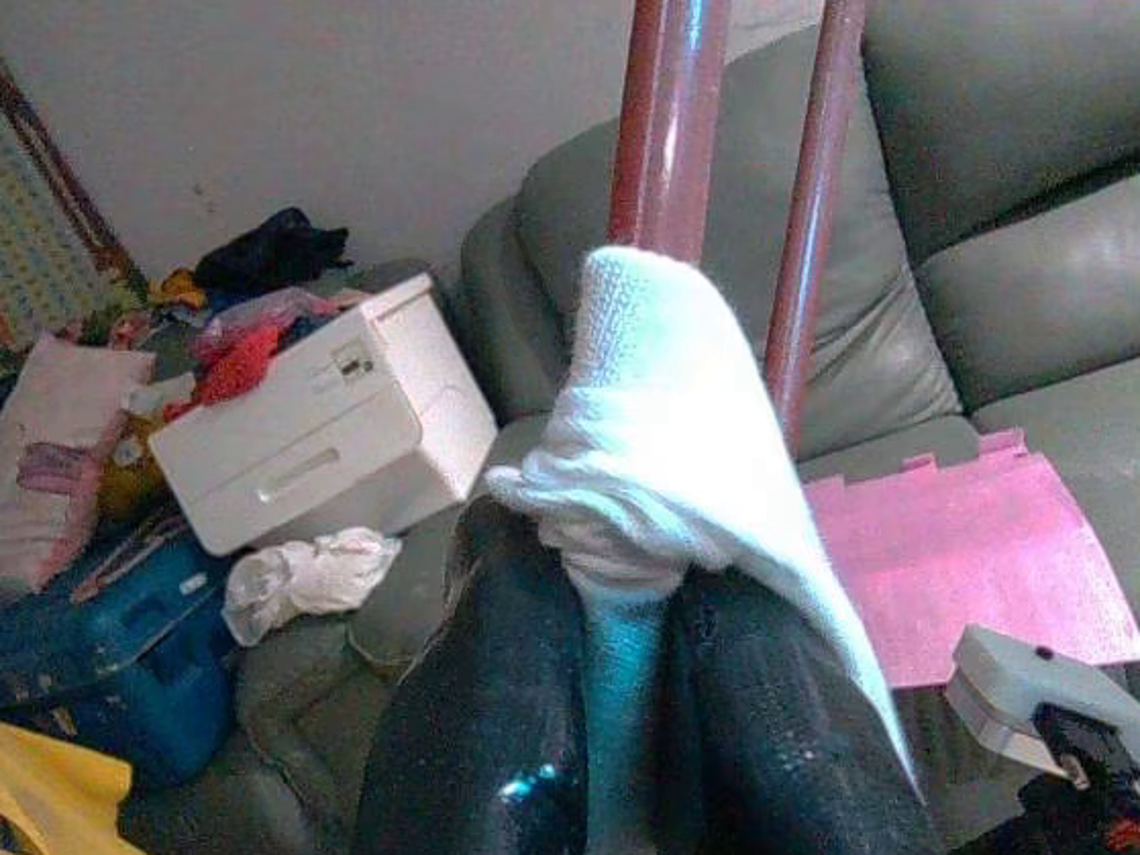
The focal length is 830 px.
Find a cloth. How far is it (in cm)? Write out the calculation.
Position in the image: (327, 576)
Opposite edges: (225, 609), (400, 546)
Size in pixels = √((400 - 225)² + (609 - 546)²) = 186 px
Actual size ≈ 24.5 cm
Depth = focal length × actual size / size in pixels = 830 × 24.5 / 186 = 109.3 cm
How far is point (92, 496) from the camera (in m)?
1.25
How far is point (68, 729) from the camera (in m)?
1.04
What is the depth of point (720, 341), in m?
0.08
